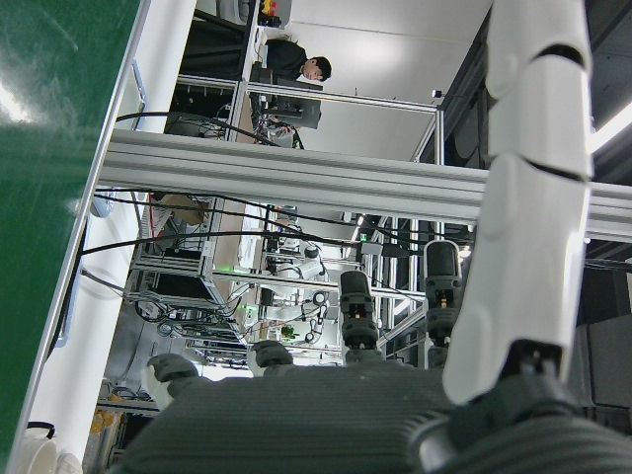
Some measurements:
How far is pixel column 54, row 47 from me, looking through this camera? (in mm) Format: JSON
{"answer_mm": 284}

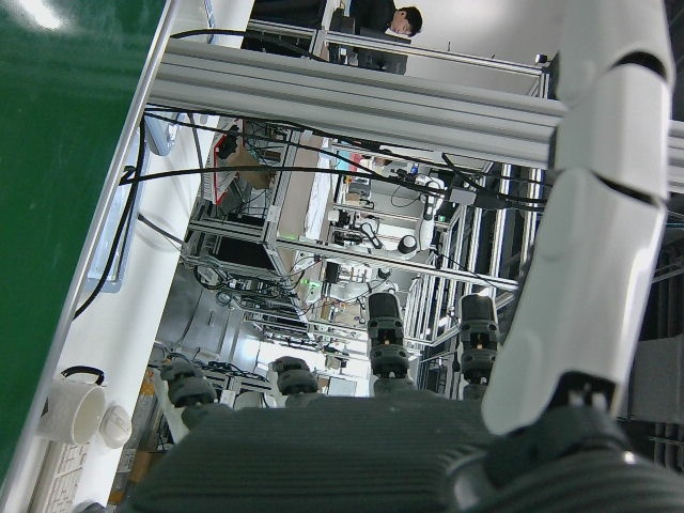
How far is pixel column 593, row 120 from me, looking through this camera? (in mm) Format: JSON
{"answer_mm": 86}

